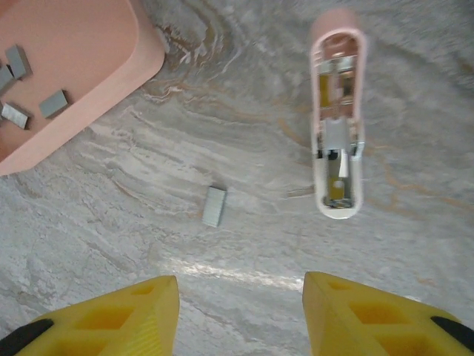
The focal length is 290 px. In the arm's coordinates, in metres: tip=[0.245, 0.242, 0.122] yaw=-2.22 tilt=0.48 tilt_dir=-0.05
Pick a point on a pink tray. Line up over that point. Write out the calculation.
Pink tray: pixel (94, 50)
Spot straight below the gripper: (284, 222)
Gap right in the image ~ -0.140 m
Gap up in the image ~ 0.127 m
Image right, in the arm's axes = (cos(yaw), sin(yaw)) = (cos(-2.22), sin(-2.22)) = (-0.605, -0.797)
Image up, in the arm's axes = (-sin(yaw), cos(yaw)) = (0.797, -0.605)
Move = gap right * image right + gap up * image up = -0.140 * (-0.605, -0.797) + 0.127 * (0.797, -0.605) = (0.186, 0.035) m
Goal = tip + move = (0.245, 0.242) + (0.186, 0.035) = (0.431, 0.277) m
Length of the move = sqrt(0.186**2 + 0.035**2) = 0.189 m
Lined up already (within 0.02 m)? 0.189 >= 0.02, so no
